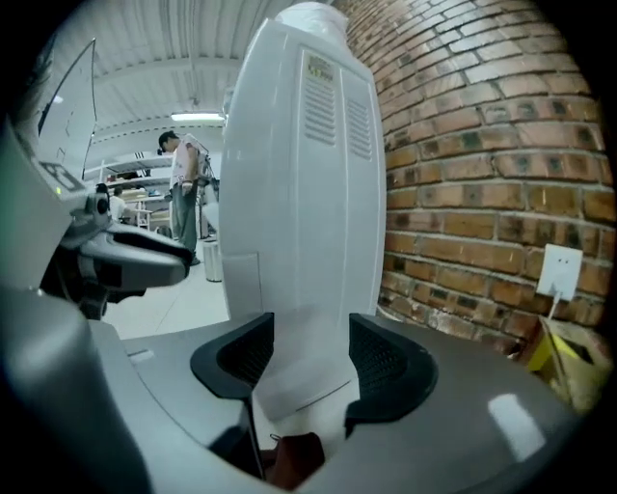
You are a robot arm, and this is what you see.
What's the depth of point (362,124) in this frame in centimetres? Round it.
21
How much larger is the depth of point (343,185) than that of point (239,133) in centimetres? Round it.
8
i need the depth for point (364,127)
(in centimetres) Round it.
21
